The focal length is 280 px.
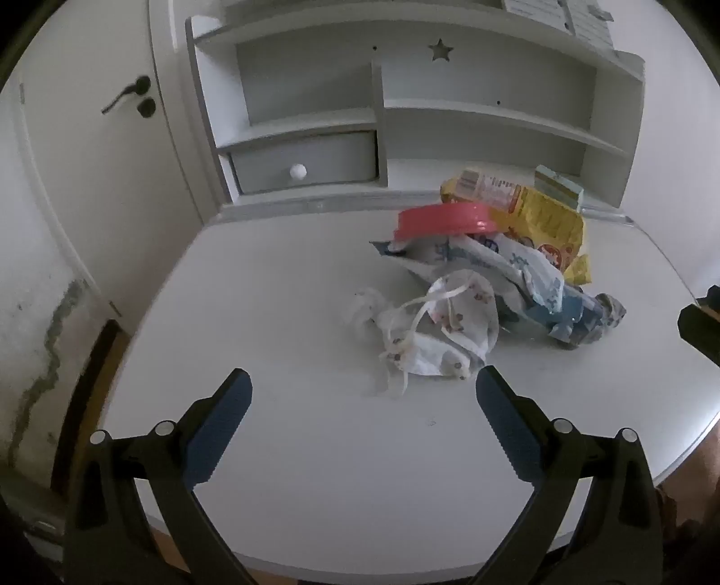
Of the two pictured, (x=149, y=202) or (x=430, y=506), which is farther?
(x=149, y=202)

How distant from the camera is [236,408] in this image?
0.283 ft

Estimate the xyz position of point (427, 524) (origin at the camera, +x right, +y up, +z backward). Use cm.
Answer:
(4.1, -14.0, -12.0)

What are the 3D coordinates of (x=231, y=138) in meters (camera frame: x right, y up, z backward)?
(-0.217, 0.260, -0.382)

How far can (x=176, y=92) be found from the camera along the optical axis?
1.335 feet

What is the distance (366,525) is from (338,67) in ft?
2.005

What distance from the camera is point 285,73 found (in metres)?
0.386

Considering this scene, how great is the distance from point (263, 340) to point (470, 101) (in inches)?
21.45

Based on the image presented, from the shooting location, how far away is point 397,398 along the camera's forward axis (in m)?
0.185

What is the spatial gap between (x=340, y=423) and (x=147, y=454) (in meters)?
0.140

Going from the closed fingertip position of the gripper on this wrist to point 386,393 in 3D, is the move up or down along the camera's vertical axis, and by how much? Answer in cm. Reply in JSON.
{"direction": "down", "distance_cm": 3.7}

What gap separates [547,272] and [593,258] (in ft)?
0.712

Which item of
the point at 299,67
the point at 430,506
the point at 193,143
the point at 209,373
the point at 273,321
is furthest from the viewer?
the point at 193,143

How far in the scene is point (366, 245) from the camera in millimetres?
311

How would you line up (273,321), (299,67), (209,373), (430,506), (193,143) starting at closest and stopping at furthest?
(430,506), (209,373), (273,321), (299,67), (193,143)

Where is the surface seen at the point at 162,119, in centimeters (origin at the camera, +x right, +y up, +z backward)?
(-48.2, 42.1, -44.6)

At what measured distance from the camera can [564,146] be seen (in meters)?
0.444

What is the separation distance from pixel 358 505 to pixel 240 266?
0.267 m

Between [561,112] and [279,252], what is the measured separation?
64.5cm

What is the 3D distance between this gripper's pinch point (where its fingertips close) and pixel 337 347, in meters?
0.089

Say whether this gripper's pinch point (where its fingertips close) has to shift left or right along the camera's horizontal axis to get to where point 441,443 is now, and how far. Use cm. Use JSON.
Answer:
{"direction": "right", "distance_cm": 5.4}

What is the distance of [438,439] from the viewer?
16.0 cm

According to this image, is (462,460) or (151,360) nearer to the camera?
(462,460)

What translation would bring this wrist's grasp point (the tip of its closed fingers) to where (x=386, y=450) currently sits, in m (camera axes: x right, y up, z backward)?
(0.017, -0.067, -0.028)

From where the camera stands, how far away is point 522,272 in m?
0.157

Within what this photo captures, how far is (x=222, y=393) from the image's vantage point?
8.1cm

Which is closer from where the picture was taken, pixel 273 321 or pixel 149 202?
pixel 273 321
